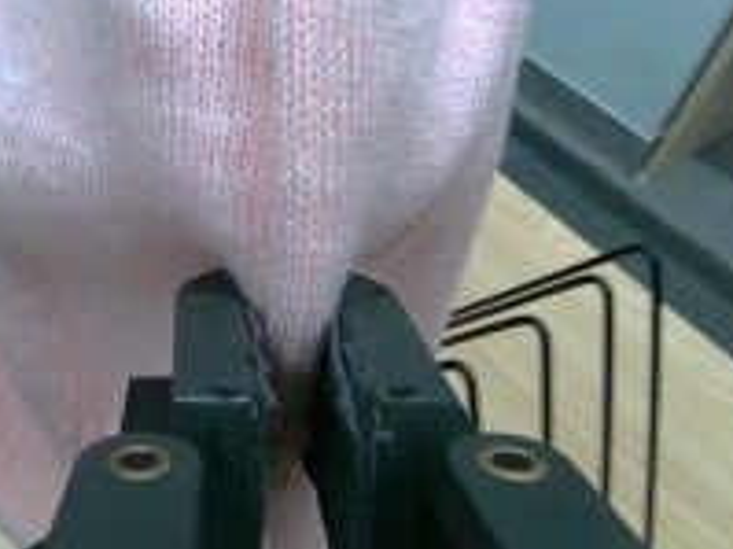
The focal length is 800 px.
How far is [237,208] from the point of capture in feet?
0.293

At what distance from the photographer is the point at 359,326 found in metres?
0.092

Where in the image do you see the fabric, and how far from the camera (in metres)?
[171,119], 0.086 metres

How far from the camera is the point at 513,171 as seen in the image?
153.1 cm

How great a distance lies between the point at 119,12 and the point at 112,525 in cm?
5.5

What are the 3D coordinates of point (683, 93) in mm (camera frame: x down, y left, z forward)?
(-305, -522, 1477)

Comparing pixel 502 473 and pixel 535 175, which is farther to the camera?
pixel 535 175

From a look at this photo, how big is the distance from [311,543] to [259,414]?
4.3 centimetres

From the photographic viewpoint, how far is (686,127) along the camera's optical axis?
1.524 metres

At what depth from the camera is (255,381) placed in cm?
7.9

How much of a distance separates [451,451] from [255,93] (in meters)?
0.041

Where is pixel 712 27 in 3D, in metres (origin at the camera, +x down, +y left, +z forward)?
(-0.391, -0.535, 1.393)

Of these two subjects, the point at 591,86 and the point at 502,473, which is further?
the point at 591,86

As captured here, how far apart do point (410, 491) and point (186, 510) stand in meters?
0.025

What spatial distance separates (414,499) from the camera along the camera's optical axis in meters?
0.079

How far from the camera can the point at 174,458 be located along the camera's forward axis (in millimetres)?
67

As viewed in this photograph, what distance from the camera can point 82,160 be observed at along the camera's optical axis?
0.311 ft

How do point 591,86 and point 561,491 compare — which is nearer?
point 561,491
